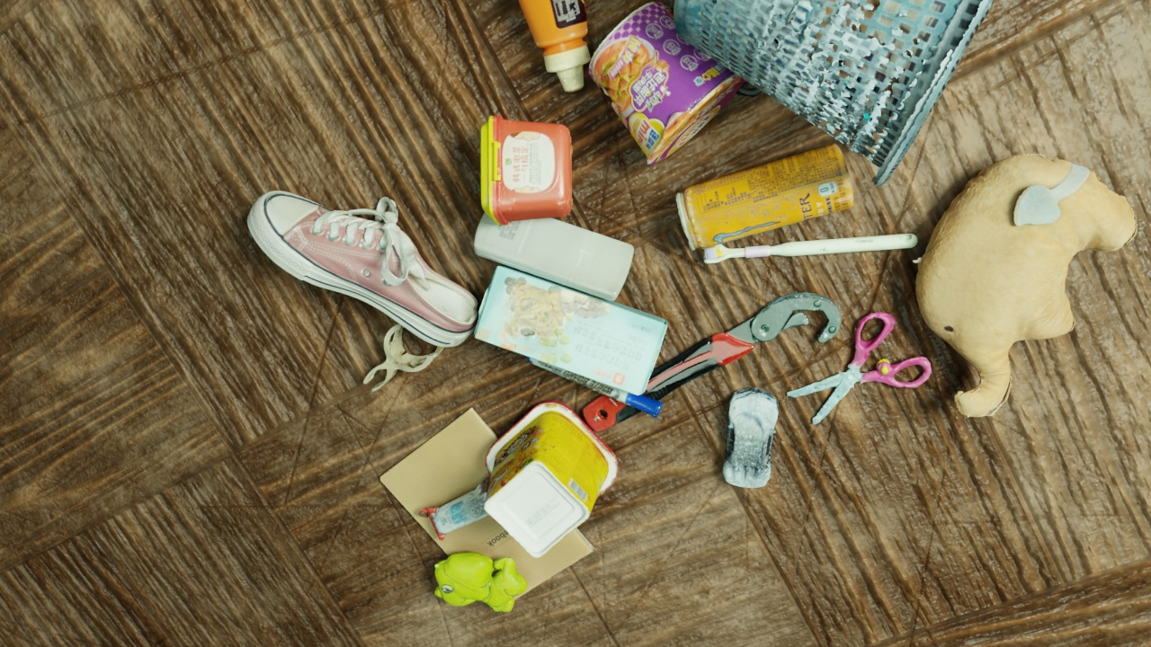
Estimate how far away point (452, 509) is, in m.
0.884
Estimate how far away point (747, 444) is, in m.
0.802
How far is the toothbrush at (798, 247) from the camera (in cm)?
75.6
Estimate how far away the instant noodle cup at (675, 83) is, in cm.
69.7
